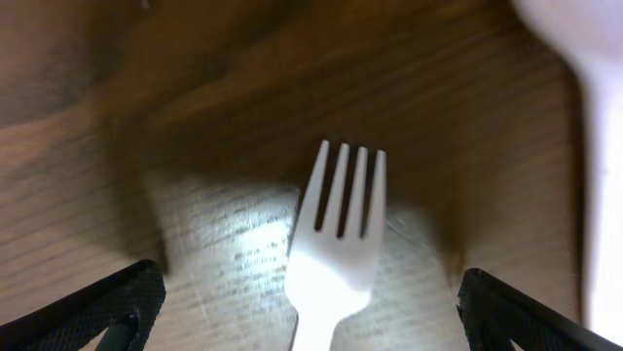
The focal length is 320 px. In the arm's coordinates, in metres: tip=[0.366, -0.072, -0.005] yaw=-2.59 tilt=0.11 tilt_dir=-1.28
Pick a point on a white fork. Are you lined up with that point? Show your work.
White fork: pixel (333, 261)
Going straight down, the gripper lands at: (307, 274)
Offset right in the picture ≈ 0.008 m
Offset up in the picture ≈ 0.004 m
Picture right, in the arm's axes = (cos(yaw), sin(yaw)) = (cos(-2.59), sin(-2.59)) = (-0.852, -0.524)
Picture up, in the arm's axes = (-sin(yaw), cos(yaw)) = (0.524, -0.852)
Move = offset right × picture right + offset up × picture up = 0.008 × (-0.852, -0.524) + 0.004 × (0.524, -0.852) = (-0.005, -0.008) m
Goal = tip + move = (0.366, -0.072) + (-0.005, -0.008) = (0.361, -0.080) m
Length of the move = √((-0.005)² + (-0.008)²) = 0.009 m
Lined up (within 0.02 m)? 0.009 < 0.02, so yes
